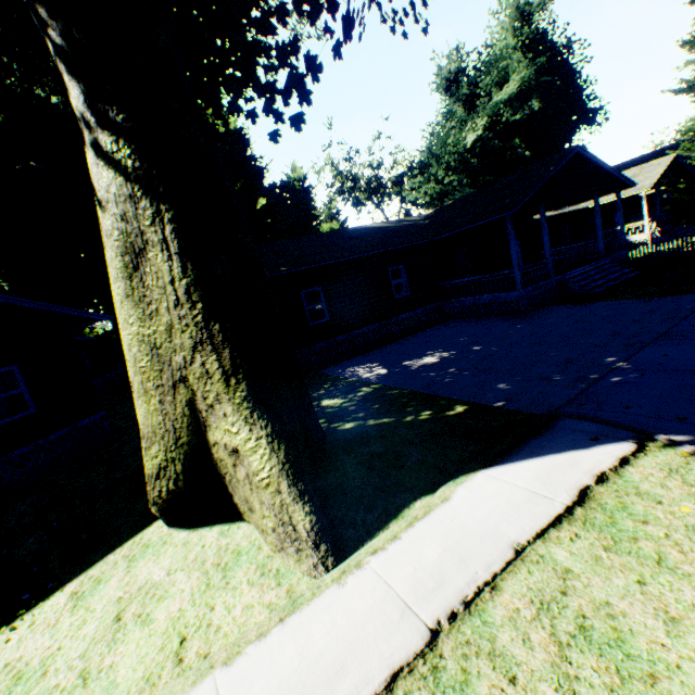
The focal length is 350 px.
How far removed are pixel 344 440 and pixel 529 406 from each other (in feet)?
12.8

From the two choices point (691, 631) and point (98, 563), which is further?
point (98, 563)

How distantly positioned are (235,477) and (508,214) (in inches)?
577

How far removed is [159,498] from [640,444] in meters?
7.45

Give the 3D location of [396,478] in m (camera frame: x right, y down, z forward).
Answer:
(0.82, 2.18, 5.79)

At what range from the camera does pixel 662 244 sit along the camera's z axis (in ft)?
65.5

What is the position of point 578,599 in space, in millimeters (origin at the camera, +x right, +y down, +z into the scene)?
(2040, 2232, 3072)

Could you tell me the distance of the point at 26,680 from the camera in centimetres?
387

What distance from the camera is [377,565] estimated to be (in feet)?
13.2

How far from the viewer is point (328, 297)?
52.6ft

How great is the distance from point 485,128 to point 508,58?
249 inches

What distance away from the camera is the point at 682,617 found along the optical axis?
2742 millimetres

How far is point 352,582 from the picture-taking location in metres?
3.88

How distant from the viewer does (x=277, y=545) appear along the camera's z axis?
4641mm

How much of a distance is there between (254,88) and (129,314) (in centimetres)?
1413

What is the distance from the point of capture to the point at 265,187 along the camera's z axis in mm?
61062

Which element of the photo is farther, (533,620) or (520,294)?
(520,294)

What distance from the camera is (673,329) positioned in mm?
9039

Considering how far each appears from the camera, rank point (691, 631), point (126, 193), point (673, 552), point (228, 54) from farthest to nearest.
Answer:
point (228, 54), point (126, 193), point (673, 552), point (691, 631)

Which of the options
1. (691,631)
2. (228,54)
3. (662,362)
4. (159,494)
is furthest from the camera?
(228,54)

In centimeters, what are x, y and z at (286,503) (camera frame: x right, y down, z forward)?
(-81, 206, 460)

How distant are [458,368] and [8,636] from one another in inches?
408

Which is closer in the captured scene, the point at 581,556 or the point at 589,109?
the point at 581,556
